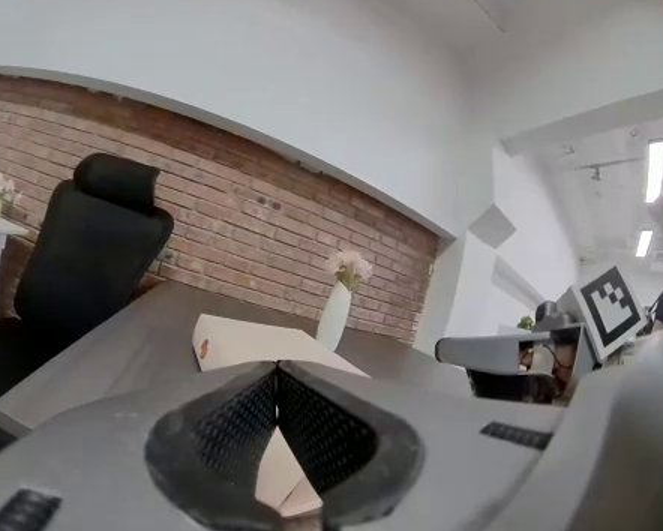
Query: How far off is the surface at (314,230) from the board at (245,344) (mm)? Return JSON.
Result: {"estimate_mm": 776}
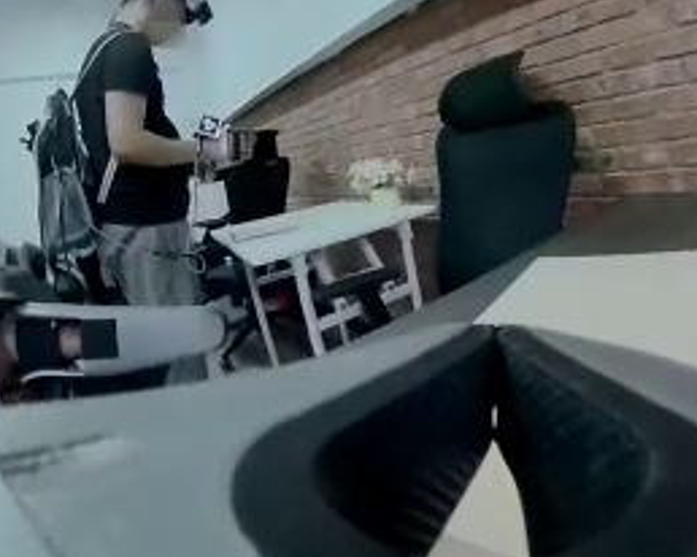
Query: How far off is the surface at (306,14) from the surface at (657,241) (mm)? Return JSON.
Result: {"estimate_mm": 1728}
